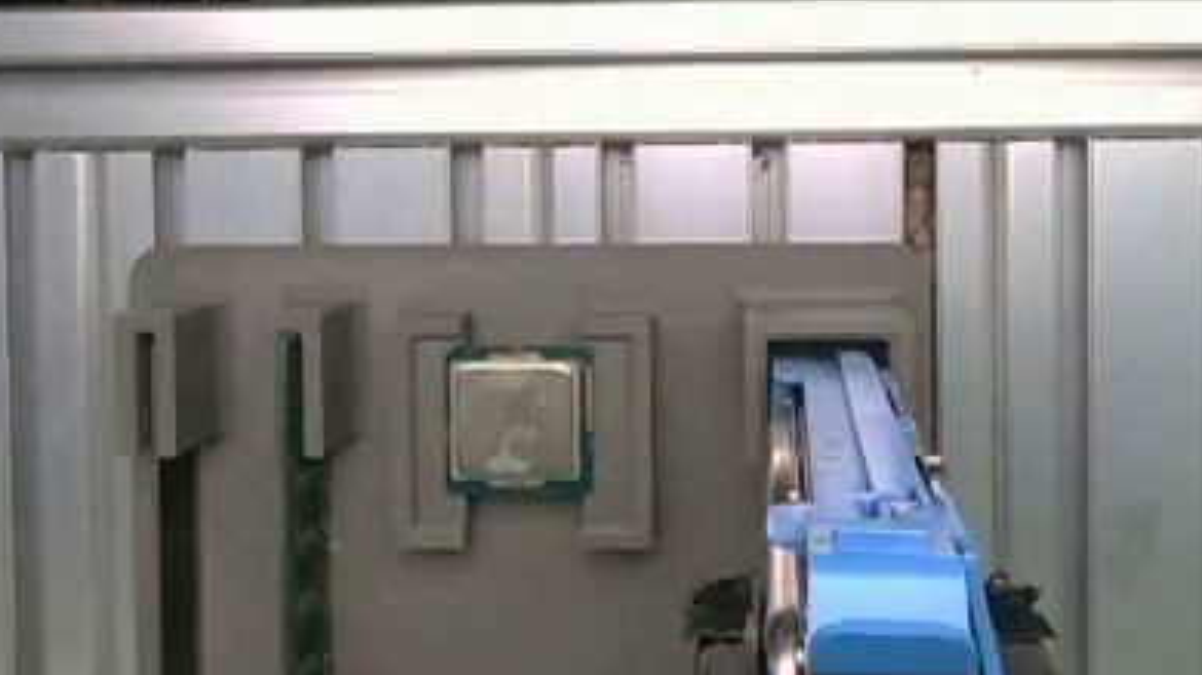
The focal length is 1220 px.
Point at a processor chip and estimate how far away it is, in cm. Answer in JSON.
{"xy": [516, 405], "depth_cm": 29.9}
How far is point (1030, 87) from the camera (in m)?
0.319
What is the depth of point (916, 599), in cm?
12.7
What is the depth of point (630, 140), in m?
0.320
